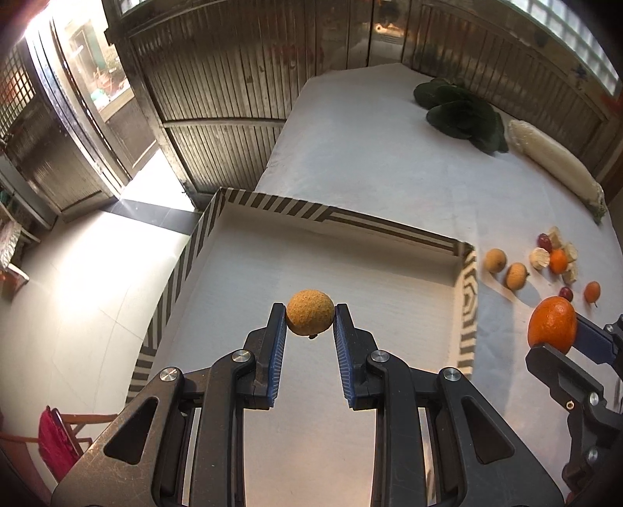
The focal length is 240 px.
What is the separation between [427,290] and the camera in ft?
0.607

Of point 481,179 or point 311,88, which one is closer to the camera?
point 481,179

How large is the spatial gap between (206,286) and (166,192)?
1468 mm

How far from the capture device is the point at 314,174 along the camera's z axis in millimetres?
249

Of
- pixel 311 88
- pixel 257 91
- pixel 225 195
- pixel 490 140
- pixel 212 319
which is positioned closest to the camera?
pixel 212 319

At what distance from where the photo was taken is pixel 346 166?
0.254 meters

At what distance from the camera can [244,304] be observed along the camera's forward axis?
0.184 metres

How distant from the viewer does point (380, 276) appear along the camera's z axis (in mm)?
192

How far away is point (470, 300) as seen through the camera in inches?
5.91

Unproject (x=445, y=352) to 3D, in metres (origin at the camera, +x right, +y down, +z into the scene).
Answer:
(0.111, 0.079, 0.160)

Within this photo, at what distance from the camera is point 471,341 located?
0.133 m

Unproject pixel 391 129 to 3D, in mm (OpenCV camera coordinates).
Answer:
(116, -176, 289)

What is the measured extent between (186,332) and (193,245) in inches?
2.82

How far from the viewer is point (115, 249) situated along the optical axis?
1.131 metres

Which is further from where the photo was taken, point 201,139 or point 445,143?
point 201,139

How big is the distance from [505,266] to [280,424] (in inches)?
9.63

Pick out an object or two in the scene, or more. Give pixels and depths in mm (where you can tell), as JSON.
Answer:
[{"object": "striped box", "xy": [273, 205], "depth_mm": 197}, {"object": "small brown fruit", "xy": [310, 317], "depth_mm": 111}, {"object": "long white radish", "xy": [553, 164]}, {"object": "big white table", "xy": [370, 156], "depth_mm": 261}]

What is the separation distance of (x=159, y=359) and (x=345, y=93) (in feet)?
1.471
